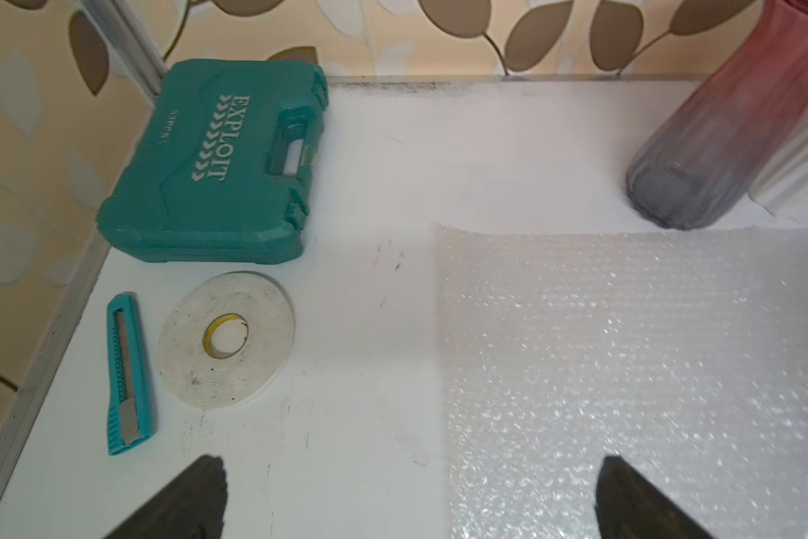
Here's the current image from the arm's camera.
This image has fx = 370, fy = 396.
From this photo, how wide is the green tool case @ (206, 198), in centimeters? About 18.3 centimeters.
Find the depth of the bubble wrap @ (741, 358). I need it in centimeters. I'd estimate 33.5 centimeters.
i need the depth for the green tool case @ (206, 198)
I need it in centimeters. 36.6 centimeters from the camera.
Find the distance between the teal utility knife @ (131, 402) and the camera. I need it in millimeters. Depth: 320 millimeters.
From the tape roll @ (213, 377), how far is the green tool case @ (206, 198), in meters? The distance is about 0.160 meters.
